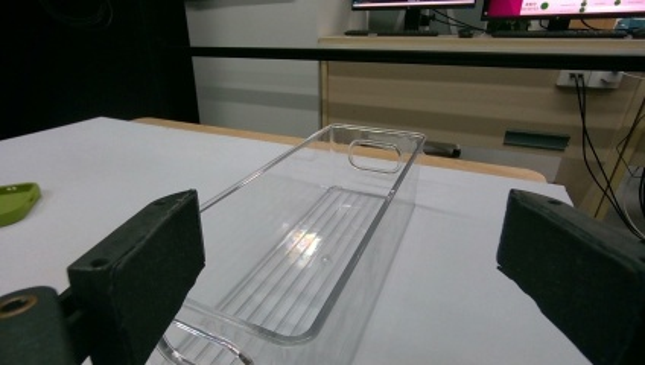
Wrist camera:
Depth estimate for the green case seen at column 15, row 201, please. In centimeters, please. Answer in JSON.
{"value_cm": 33.2}

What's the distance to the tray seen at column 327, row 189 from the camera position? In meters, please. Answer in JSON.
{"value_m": 0.364}

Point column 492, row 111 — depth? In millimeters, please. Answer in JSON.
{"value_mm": 1297}

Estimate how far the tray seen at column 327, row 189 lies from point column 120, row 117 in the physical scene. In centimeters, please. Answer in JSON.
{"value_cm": 148.8}

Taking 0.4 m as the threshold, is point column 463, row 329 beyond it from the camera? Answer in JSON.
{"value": false}

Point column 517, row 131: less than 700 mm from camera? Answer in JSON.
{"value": false}

